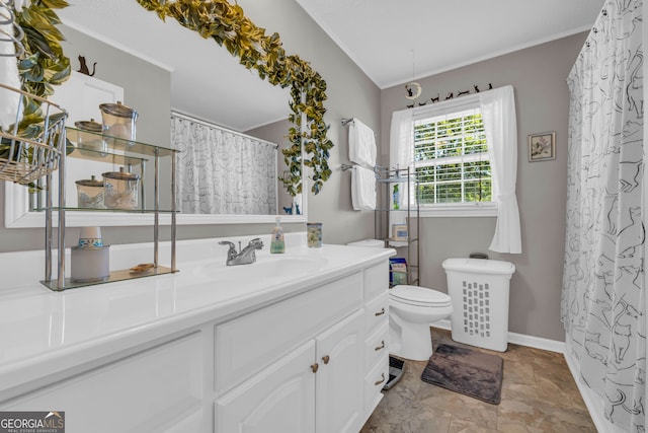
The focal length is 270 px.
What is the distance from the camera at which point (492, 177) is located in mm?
2441

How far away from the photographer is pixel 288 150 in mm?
1683

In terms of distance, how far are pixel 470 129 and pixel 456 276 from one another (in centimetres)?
139

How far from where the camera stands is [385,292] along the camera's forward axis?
1.50 m

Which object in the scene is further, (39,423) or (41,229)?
(41,229)

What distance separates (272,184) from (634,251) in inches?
64.0

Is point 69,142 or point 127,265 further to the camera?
point 127,265

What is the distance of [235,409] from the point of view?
2.14ft

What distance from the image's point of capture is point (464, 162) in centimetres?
263

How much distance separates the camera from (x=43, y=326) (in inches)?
18.3

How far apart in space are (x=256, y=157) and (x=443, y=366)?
1938 millimetres

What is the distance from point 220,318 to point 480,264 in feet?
7.67

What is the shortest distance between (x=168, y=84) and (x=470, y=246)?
2610 mm

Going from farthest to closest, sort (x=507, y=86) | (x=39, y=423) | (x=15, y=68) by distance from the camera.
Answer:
(x=507, y=86), (x=15, y=68), (x=39, y=423)

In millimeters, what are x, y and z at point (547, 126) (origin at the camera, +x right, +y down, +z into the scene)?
(1847, -745, 2248)

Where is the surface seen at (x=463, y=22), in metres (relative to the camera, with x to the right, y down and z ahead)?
(1.06, -1.47, 2.06)

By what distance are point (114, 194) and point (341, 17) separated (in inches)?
77.5

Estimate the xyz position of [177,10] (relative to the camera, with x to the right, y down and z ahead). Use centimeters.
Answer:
(-58, -82, 108)

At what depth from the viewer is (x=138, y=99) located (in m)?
0.99

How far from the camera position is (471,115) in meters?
2.60

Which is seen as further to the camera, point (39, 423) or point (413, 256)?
point (413, 256)

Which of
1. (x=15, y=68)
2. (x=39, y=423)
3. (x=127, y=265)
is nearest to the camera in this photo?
(x=39, y=423)

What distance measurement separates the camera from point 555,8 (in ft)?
6.33
